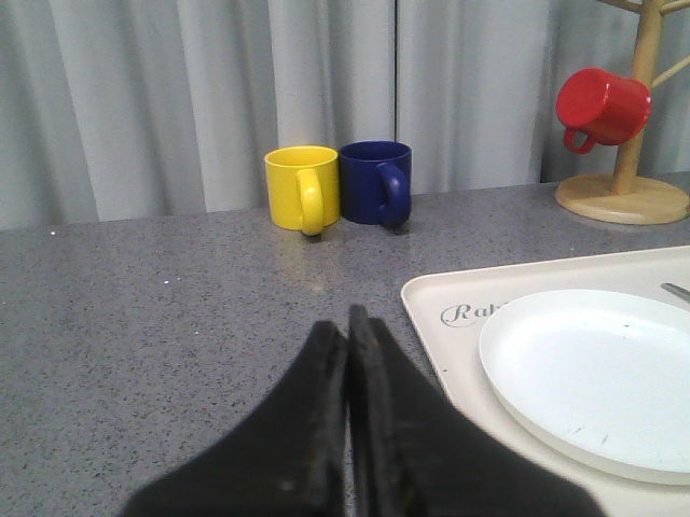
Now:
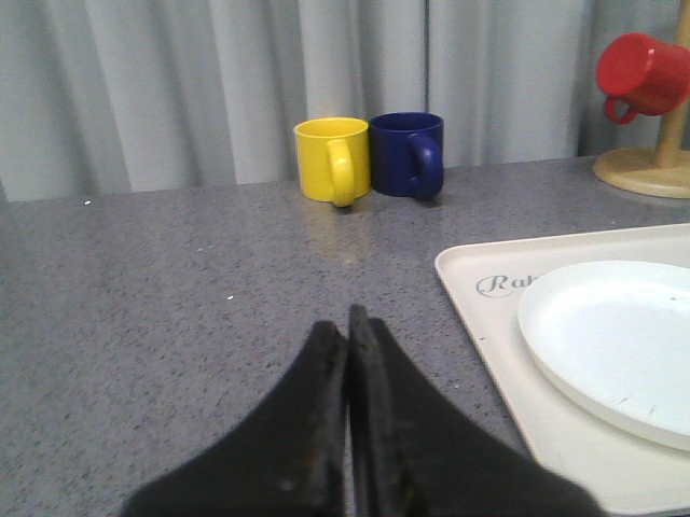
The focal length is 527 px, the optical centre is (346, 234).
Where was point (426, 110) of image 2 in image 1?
[394, 138]
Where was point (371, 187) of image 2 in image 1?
[340, 215]
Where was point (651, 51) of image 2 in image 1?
[608, 85]
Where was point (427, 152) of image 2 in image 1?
[395, 181]
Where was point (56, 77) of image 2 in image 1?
[21, 106]
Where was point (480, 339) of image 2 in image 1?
[442, 371]
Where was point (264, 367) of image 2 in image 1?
[229, 406]
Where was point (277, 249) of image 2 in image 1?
[245, 280]
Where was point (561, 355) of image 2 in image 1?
[521, 388]
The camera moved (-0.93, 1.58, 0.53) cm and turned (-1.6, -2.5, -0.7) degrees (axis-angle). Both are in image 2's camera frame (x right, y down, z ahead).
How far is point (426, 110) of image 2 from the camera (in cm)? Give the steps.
In image 1: (394, 138)
Lens distortion: small
Corrected for the turn = (394, 138) rotated by (1.6, 2.5, 0.7) degrees = (419, 123)
Disparity in y = 123 - 110 = 13 px
Pixels from centre = 123 - 234 = -111 px
Depth = (focal length * move down - pixels from centre * move ahead) / disparity = (527 * 1.58 - (-111) * 0.53) / 13 = (832.66 - (-58.83)) / 13 = 891.49 / 13 = 68.6 cm
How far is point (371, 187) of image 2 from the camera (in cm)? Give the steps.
In image 1: (340, 215)
Lens distortion: small
Corrected for the turn = (340, 215) rotated by (1.6, 2.5, 0.7) degrees = (363, 200)
Disparity in y = 200 - 187 = 13 px
Pixels from centre = 200 - 234 = -34 px
Depth = (focal length * move down - pixels from centre * move ahead) / disparity = (527 * 1.58 - (-34) * 0.53) / 13 = (832.66 - (-18.02)) / 13 = 850.68 / 13 = 65.4 cm
